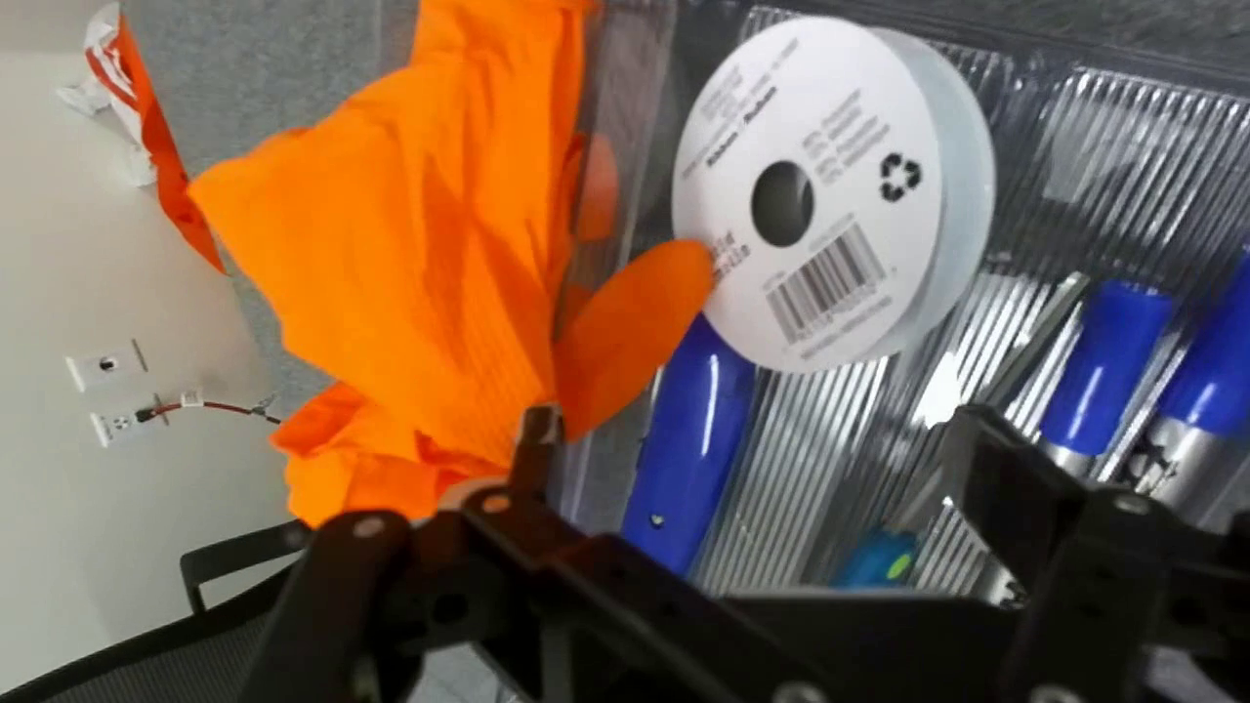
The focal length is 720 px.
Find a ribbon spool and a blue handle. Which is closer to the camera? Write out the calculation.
Ribbon spool: pixel (864, 229), depth ≈ 16.3 cm
Blue handle: pixel (688, 450), depth ≈ 22.1 cm
Comparison: 16.3 < 22.1
Closer: ribbon spool
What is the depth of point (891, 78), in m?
0.158
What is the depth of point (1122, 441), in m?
0.195
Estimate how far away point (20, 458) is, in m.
1.225
